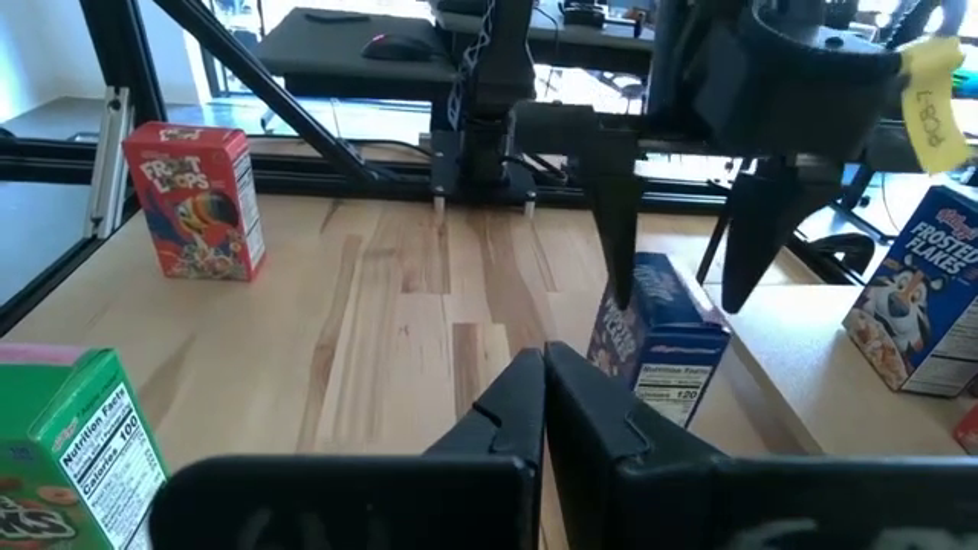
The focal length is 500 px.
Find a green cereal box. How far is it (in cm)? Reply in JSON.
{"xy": [83, 472], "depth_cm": 17.6}
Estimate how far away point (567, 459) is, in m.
0.082
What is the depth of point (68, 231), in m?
0.457
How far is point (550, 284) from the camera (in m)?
0.473
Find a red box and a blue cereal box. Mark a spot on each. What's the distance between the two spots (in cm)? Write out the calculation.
Red box: at (188, 161), depth: about 36.3 cm
Blue cereal box: at (911, 320), depth: about 31.7 cm
Offset across the image: about 50.8 cm
Depth offset = 36.3 - 31.7 = 4.6 cm
Distance = sqrt(offset across the image^2 + depth offset^2) = sqrt(50.8^2 + 4.6^2) = 51.0 cm
